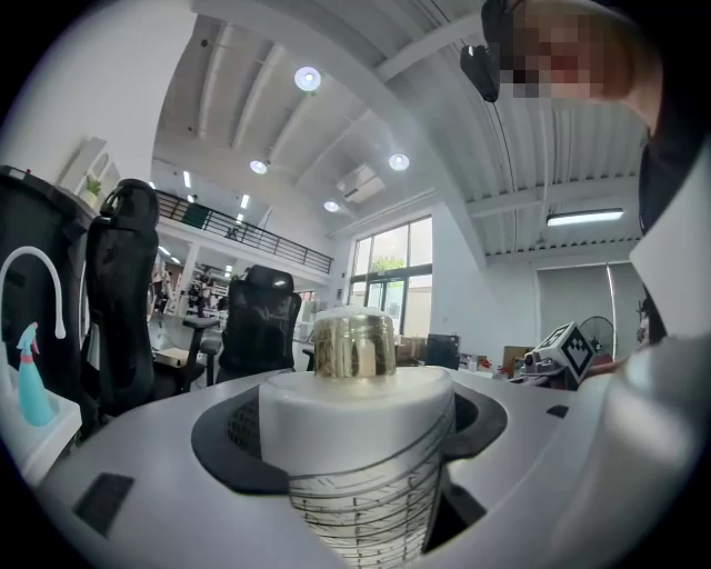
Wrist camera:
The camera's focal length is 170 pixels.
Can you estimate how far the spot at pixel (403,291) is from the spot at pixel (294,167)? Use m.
Straight line: 5.43 meters.

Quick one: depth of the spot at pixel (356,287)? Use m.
Roughly 6.12 meters.

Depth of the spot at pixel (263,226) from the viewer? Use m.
5.08 meters.

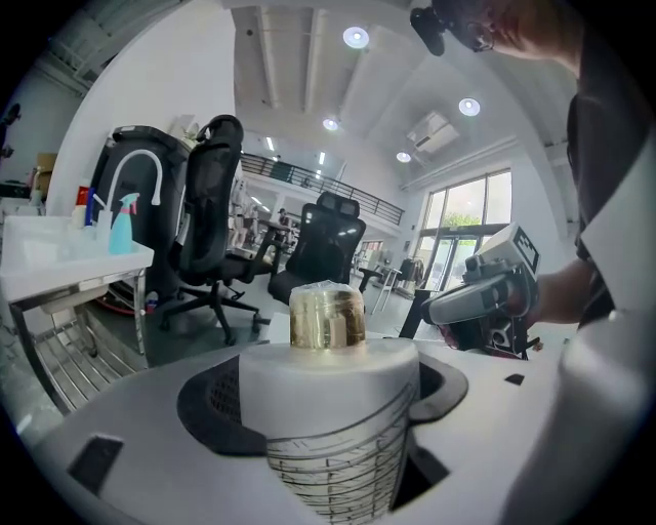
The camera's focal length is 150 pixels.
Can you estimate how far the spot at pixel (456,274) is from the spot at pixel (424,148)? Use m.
Straight line: 4.05 meters.

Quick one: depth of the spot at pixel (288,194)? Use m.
Roughly 5.25 meters.

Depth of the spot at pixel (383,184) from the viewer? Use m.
5.56 meters.

